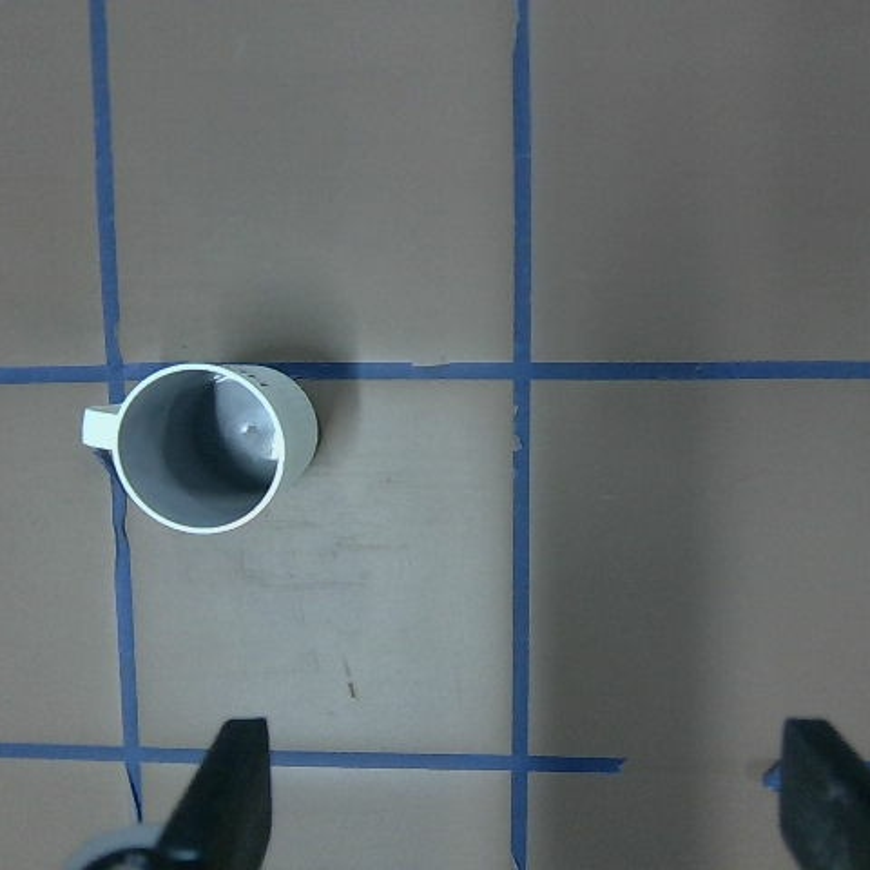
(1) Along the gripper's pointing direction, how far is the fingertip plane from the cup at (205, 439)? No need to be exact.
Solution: Approximately 34 centimeters.
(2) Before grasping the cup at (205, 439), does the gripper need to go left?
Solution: Yes.
